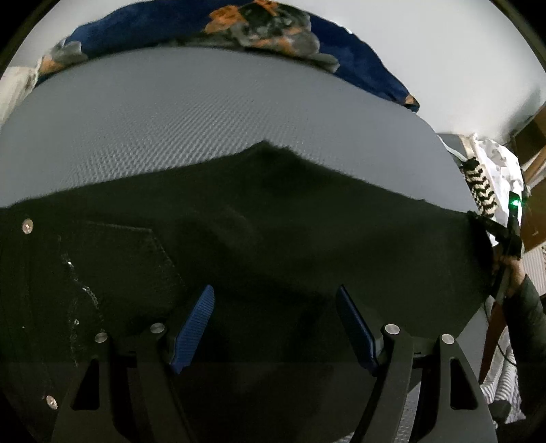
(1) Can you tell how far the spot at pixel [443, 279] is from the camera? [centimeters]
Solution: 18.9 cm
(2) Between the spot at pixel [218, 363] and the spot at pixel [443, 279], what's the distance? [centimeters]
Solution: 25.4 cm
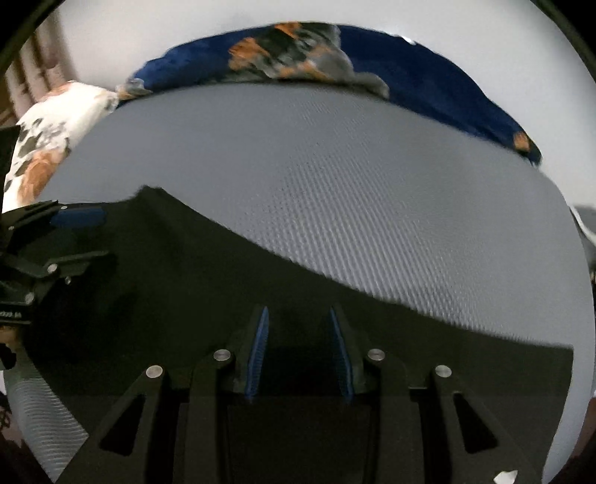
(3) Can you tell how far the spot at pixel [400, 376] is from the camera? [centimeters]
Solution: 6.6 cm
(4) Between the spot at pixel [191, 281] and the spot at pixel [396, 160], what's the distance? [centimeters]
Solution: 24.0 cm
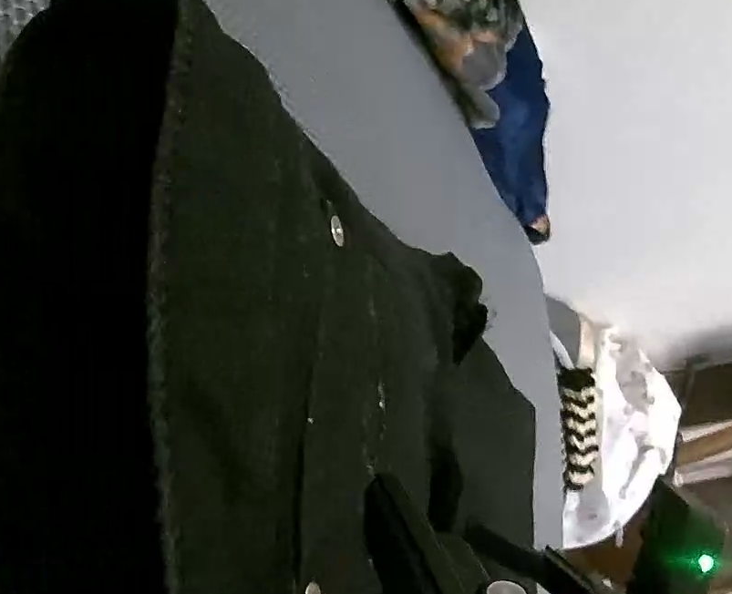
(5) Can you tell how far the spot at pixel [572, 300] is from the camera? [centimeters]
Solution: 134.6 cm
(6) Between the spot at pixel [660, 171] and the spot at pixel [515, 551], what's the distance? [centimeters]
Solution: 83.3 cm
